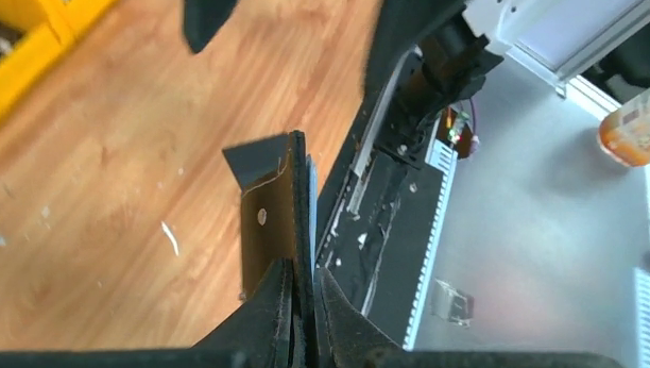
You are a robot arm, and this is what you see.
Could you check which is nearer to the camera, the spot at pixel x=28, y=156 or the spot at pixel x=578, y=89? the spot at pixel x=28, y=156
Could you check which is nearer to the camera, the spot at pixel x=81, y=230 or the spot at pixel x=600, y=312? the spot at pixel x=81, y=230
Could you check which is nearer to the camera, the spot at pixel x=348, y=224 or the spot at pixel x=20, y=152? the spot at pixel x=20, y=152
